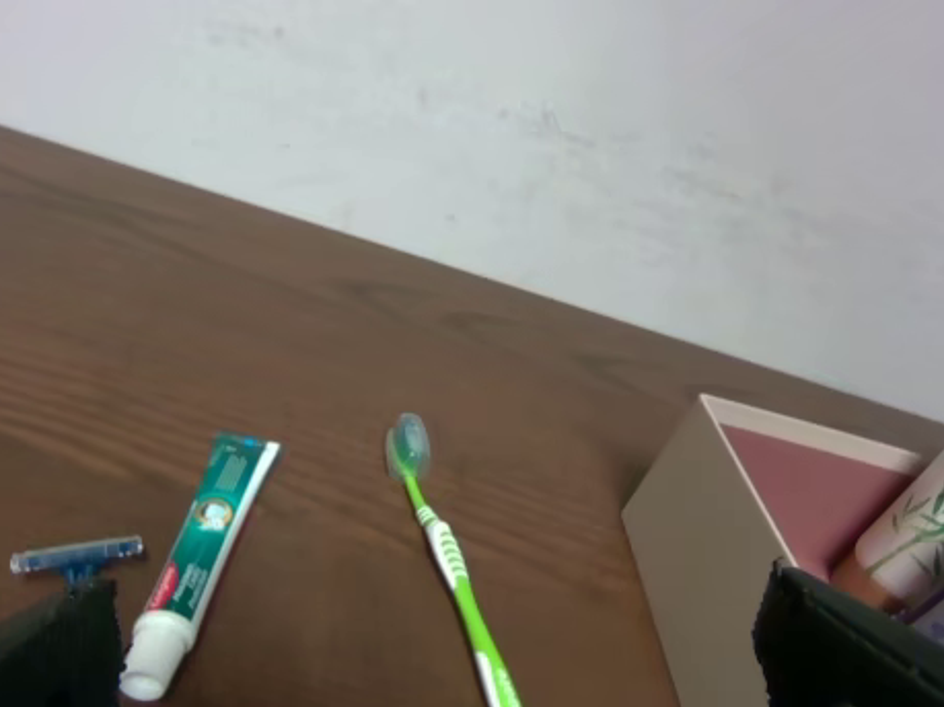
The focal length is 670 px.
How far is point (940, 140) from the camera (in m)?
0.536
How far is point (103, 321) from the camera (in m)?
0.400
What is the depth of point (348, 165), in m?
0.581
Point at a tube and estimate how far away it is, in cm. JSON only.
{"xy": [241, 461], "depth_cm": 32.4}
